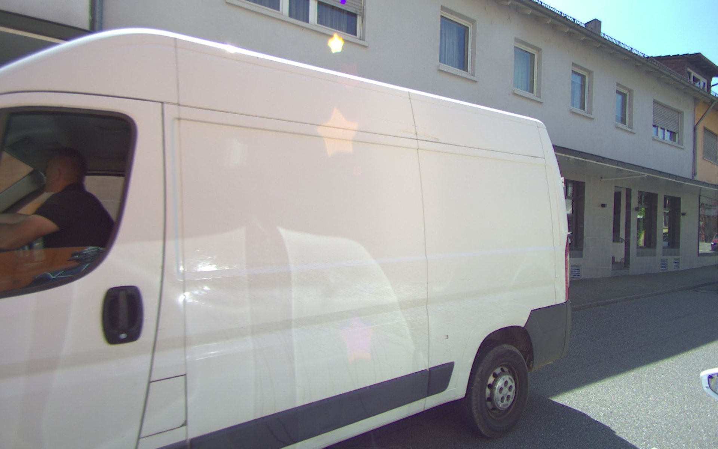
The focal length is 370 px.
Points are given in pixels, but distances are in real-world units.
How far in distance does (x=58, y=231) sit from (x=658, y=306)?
9.72 meters

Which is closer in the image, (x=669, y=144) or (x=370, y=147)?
(x=370, y=147)

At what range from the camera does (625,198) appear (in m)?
12.5

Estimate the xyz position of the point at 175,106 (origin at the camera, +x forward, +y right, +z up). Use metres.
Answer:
(1.65, -0.83, 0.52)

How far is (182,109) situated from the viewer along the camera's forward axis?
65.5 inches

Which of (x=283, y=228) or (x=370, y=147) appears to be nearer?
(x=283, y=228)

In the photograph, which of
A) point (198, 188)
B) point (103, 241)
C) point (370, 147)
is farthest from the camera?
point (198, 188)

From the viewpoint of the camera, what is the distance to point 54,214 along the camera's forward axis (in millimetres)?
1508

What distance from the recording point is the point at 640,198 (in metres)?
13.4

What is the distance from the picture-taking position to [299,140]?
78.7 inches

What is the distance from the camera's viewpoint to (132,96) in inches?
63.1

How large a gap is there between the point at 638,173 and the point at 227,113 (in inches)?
485

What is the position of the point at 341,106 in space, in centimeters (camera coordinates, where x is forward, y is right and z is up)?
(215, -12, 68)

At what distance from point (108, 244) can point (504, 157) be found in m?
2.63

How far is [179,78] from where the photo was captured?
5.53 ft

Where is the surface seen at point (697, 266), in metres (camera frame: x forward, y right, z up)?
(14.61, 13.31, -1.52)

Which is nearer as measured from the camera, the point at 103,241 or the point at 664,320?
the point at 103,241

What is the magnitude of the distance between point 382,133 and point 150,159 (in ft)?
4.41

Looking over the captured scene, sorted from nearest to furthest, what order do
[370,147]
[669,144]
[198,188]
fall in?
[370,147]
[198,188]
[669,144]

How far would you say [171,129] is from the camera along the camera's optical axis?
1604 mm

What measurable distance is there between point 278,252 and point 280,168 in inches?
16.4

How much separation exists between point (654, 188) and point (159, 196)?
644 inches

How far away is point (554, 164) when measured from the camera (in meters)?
3.29
